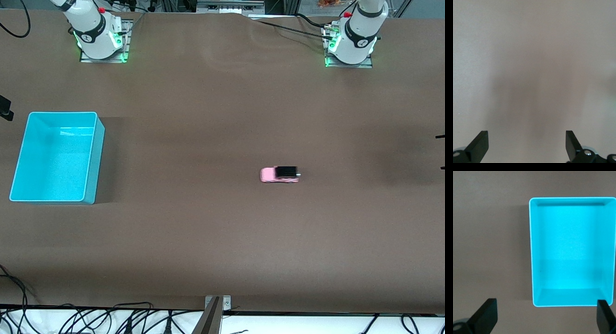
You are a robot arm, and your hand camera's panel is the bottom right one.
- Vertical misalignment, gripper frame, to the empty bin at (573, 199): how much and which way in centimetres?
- up by 14.0 cm
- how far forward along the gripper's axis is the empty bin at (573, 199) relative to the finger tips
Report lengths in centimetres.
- 34.8 cm
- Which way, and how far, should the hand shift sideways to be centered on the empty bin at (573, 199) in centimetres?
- right by 5.2 cm
